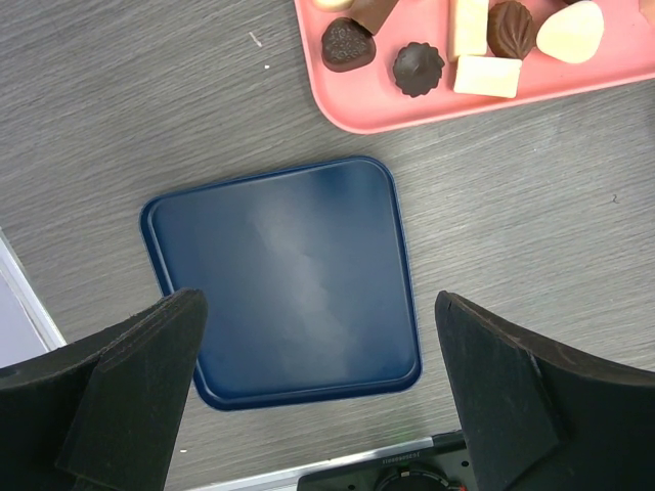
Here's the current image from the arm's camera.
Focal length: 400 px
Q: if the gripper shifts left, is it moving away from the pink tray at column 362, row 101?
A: yes
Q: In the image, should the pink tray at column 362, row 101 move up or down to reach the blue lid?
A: down
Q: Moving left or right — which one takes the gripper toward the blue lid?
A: left
